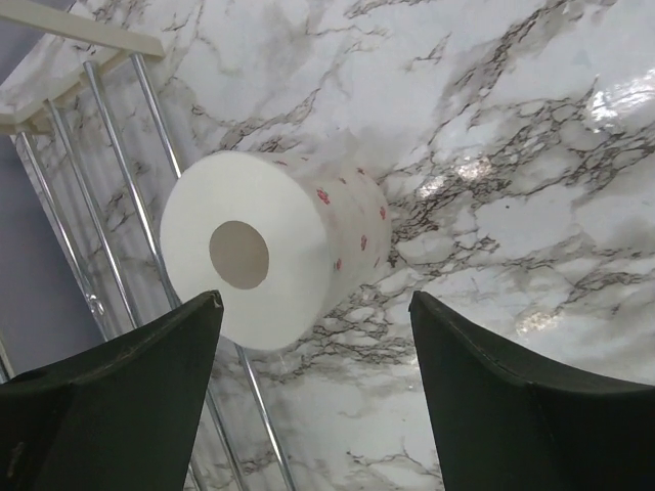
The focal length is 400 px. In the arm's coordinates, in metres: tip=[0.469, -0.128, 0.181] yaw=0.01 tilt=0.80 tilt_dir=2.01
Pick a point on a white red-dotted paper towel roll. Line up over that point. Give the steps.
White red-dotted paper towel roll: at (272, 246)
Going straight down, the gripper lands at: (407, 243)
Error right in the image ≈ -0.042 m
Error up in the image ≈ 0.012 m
Image right, in the arm's axes = (cos(yaw), sin(yaw)) = (cos(0.01), sin(0.01)) = (1.000, 0.010)
Image up, in the arm's axes = (-sin(yaw), cos(yaw)) = (-0.010, 1.000)
Move = error right × image right + error up × image up = -0.042 × (1.000, 0.010) + 0.012 × (-0.010, 1.000) = (-0.042, 0.012) m
New position = tip + move = (0.469, -0.128) + (-0.042, 0.012) = (0.427, -0.116) m
Length of the move = √((-0.042)² + 0.012²) = 0.044 m
Lined up before moving (within 0.02 m)? 0.044 ≥ 0.02, so no
